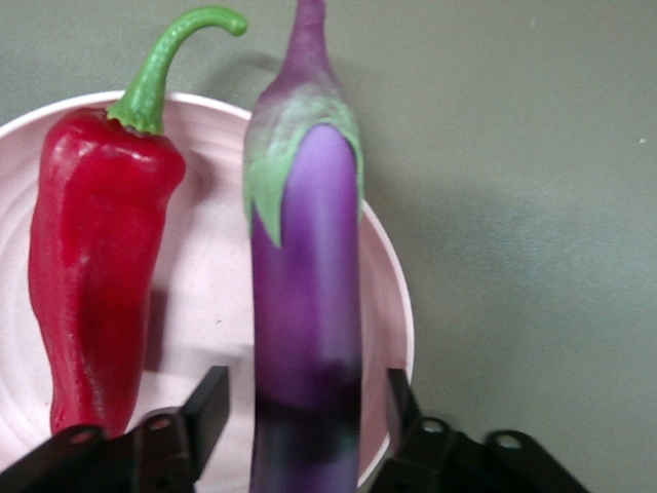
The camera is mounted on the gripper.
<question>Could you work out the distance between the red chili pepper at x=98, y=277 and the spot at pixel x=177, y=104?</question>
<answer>approximately 65 millimetres</answer>
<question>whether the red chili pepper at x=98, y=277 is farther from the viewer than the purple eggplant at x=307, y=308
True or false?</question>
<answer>true</answer>
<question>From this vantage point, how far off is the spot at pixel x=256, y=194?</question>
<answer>approximately 111 millimetres</answer>
